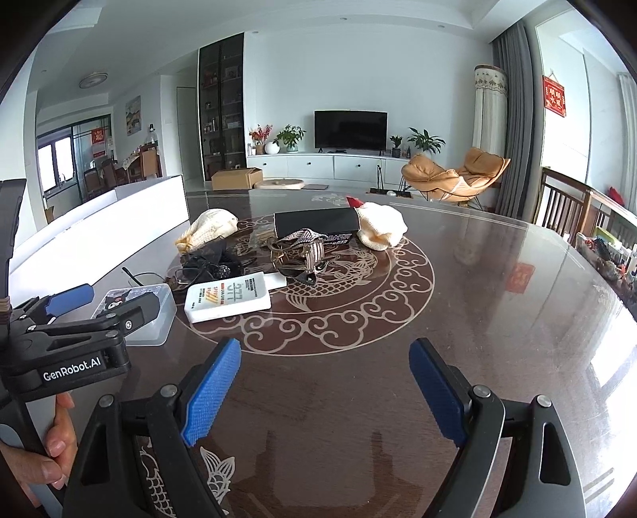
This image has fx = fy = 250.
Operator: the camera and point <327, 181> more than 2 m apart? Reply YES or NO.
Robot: YES
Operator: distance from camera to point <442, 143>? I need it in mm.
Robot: 2376 mm
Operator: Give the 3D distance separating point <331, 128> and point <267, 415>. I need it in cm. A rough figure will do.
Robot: 311 cm
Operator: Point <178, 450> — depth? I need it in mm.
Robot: 43 mm
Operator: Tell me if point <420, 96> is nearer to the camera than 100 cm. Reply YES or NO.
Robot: NO
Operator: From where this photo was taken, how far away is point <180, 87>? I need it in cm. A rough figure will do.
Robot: 307 cm
